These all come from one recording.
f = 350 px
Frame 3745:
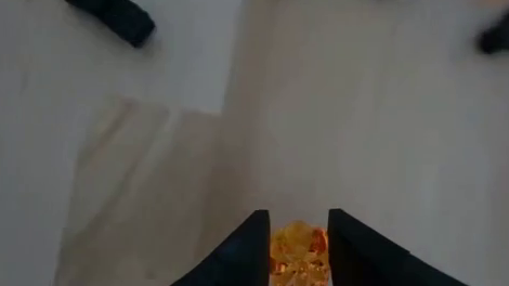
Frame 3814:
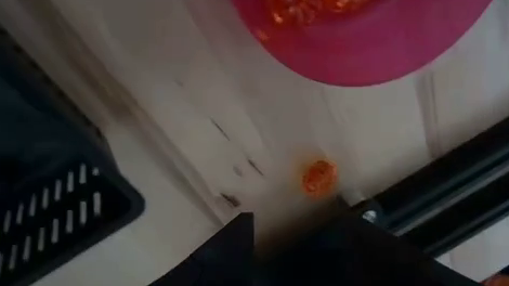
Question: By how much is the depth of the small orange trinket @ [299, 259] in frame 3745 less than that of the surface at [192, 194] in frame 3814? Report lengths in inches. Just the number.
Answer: 4.0

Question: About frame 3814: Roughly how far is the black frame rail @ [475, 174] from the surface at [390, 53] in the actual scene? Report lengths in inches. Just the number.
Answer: 5.0

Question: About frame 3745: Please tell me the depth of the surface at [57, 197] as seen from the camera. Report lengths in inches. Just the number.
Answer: 4.8

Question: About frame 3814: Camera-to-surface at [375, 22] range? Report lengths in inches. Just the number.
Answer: 6.3

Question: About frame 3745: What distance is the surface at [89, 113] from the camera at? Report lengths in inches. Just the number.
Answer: 4.9

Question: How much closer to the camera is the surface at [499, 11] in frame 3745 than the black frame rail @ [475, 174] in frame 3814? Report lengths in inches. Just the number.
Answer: 2.8

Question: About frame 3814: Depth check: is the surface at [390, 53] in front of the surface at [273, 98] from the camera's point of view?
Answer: Yes

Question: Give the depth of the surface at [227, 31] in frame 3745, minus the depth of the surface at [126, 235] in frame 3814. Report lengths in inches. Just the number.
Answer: -2.4

